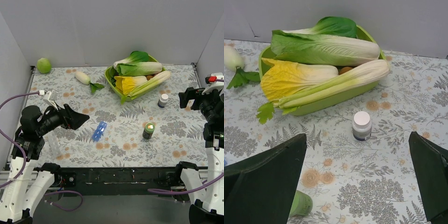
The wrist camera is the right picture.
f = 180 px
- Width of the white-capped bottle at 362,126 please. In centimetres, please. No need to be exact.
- 5 centimetres
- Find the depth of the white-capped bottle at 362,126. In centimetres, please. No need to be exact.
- 43 centimetres
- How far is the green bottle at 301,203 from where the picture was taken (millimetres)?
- 337 millimetres
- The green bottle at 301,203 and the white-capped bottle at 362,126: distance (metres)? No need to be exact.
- 0.20 metres
